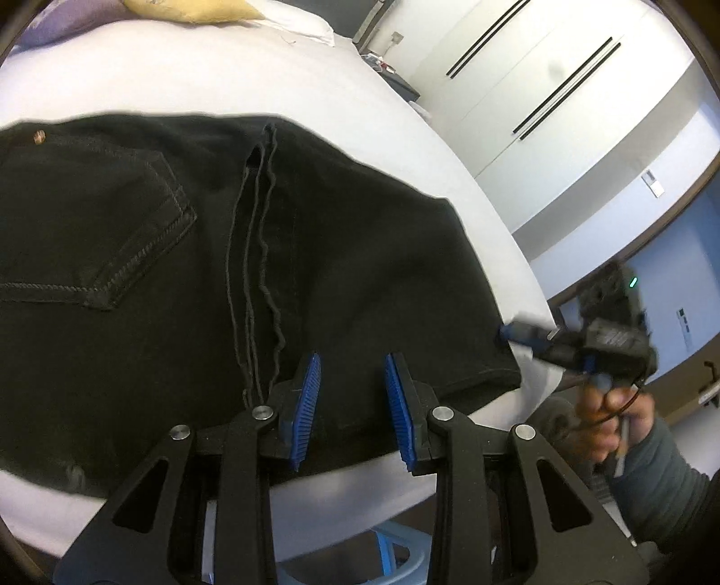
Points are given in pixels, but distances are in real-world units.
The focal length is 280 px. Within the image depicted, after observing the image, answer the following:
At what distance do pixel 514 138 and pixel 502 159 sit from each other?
0.555 ft

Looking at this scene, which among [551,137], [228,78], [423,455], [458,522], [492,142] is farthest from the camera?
[492,142]

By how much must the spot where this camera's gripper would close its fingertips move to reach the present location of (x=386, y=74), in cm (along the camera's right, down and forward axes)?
(24.3, -164.5, 143.4)

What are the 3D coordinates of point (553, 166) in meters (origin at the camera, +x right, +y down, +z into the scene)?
(1.071, -0.682, 1.088)

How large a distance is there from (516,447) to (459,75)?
7.809 feet

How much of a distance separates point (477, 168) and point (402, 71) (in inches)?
49.25

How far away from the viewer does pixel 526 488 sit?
4.6 centimetres

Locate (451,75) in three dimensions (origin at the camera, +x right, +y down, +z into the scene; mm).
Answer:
(768, -1711, 1577)

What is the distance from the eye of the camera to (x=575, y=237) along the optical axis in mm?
1305

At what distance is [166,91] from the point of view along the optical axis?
9.66 inches

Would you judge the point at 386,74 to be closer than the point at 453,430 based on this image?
No

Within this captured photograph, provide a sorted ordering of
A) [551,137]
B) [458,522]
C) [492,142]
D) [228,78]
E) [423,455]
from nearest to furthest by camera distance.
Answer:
[458,522] < [423,455] < [228,78] < [551,137] < [492,142]

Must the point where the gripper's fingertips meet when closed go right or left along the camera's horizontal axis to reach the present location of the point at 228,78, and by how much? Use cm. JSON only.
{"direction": "left", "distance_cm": 22.1}

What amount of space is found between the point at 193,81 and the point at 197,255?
0.381 metres

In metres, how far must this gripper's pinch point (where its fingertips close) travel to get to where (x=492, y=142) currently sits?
1.835

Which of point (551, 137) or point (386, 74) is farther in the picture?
point (386, 74)

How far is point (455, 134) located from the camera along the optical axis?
5.371 feet

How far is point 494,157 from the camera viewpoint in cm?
140.5

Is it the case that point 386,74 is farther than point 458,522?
Yes

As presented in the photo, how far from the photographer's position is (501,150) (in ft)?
4.451

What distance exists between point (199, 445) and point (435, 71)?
2613mm

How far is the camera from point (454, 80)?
1566 millimetres

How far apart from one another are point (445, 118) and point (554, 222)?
1084mm

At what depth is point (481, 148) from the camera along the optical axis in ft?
4.856

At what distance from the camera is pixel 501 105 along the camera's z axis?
1300 mm

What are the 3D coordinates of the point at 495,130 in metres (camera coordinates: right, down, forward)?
(0.902, -1.039, 1.371)

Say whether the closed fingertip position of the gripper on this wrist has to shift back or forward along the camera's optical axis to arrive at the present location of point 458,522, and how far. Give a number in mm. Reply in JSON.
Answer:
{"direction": "back", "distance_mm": 90}
